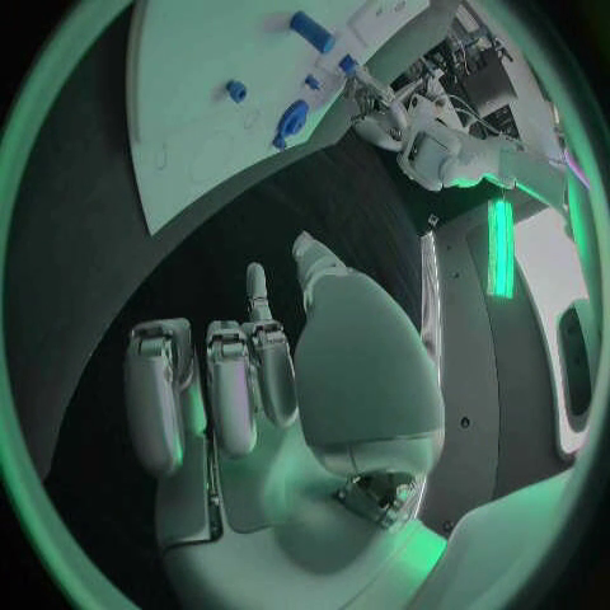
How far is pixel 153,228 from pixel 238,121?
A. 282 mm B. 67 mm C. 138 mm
C. 138 mm

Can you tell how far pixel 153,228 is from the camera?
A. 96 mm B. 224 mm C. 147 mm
C. 147 mm

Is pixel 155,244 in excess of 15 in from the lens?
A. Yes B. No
B. No

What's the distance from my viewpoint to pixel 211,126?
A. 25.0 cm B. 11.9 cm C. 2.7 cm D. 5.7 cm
B. 11.9 cm

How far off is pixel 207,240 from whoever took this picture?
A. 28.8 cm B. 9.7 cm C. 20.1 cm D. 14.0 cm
A. 28.8 cm

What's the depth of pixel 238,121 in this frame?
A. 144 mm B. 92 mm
A. 144 mm

